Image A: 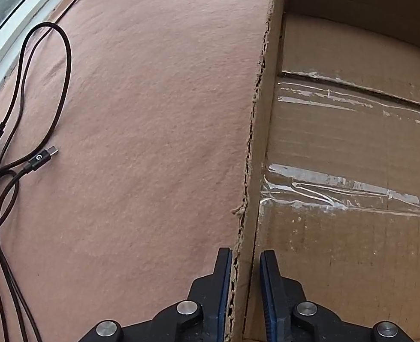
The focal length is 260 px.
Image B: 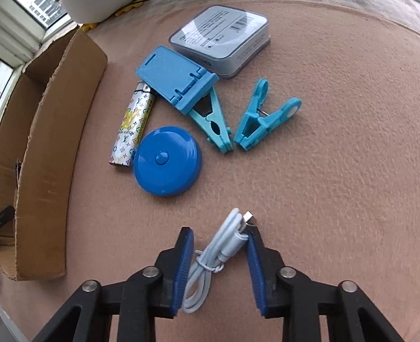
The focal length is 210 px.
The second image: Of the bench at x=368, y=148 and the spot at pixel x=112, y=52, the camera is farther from the spot at pixel x=112, y=52.
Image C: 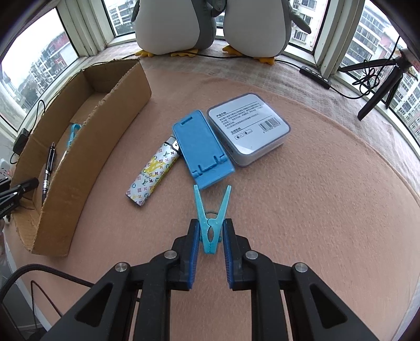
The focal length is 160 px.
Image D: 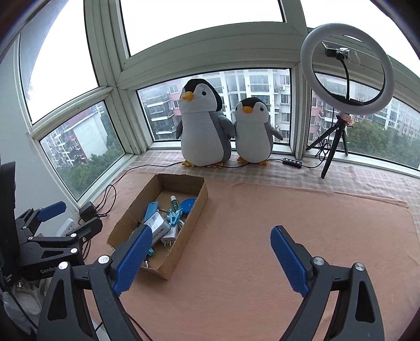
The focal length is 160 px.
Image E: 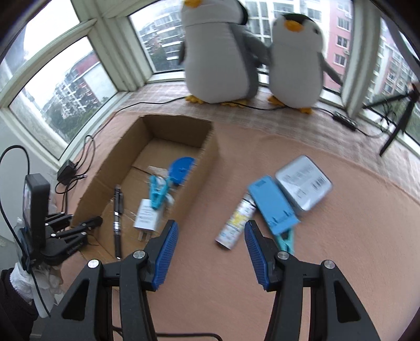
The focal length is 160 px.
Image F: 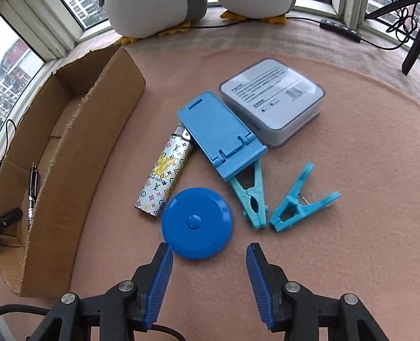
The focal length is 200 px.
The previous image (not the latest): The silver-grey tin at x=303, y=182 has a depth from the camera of 19.7 centimeters.
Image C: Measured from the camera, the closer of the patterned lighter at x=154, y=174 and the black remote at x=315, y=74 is the patterned lighter.
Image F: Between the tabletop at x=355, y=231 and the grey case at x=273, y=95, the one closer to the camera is the tabletop.
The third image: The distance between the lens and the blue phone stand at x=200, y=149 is 14.9 centimeters.
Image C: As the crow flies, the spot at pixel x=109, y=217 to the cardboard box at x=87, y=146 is 7.9 centimeters.
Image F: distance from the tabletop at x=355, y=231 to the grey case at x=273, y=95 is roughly 12.1 centimeters
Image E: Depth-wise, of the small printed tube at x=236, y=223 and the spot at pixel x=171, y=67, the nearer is the small printed tube at x=236, y=223.
